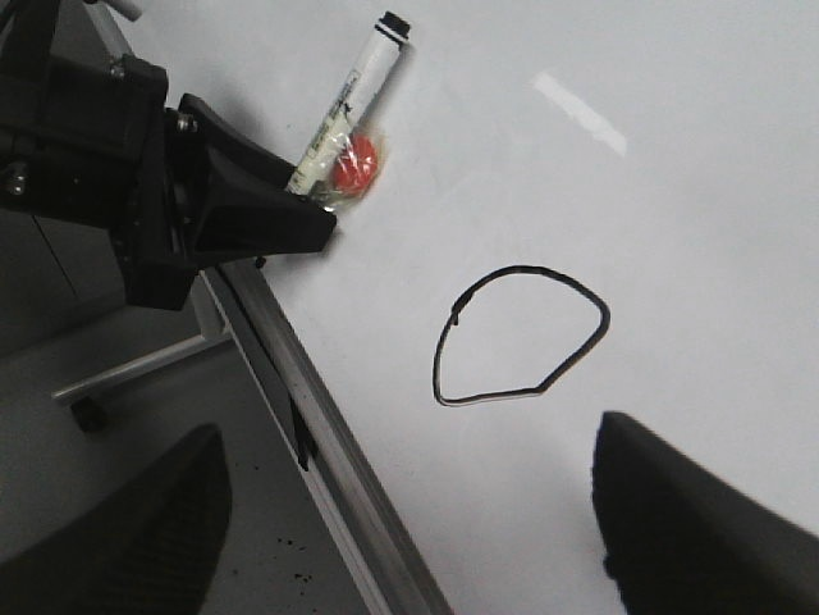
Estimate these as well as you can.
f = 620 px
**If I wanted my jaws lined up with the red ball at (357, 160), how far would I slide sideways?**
2.4 cm left

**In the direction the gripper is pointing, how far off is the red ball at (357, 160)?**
around 19.8 cm

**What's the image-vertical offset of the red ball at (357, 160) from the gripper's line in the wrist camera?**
2.6 cm up

